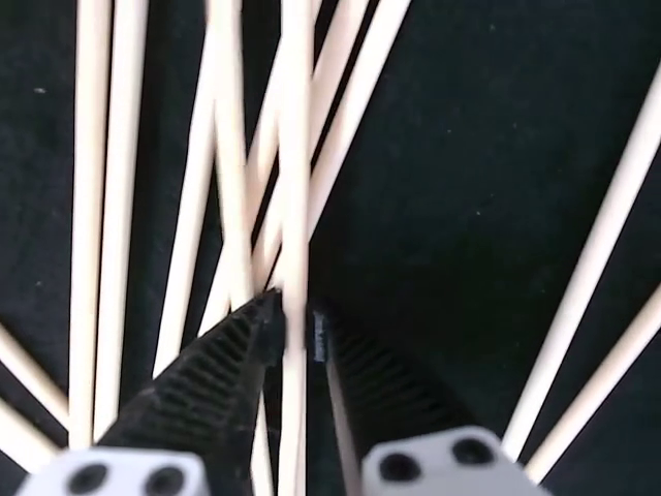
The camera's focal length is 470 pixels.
Checking the spot at (266, 411) against the spot at (423, 443), the one with less depth is the spot at (423, 443).
distance from the spot at (17, 167) to the spot at (226, 141) is roughly 5.4cm
From the viewpoint of this photo, the spot at (17, 167) is 11.6cm away.
The distance from the spot at (266, 411) to the spot at (257, 265) is 4.9cm.
The spot at (234, 327) is at a depth of 11.0cm.
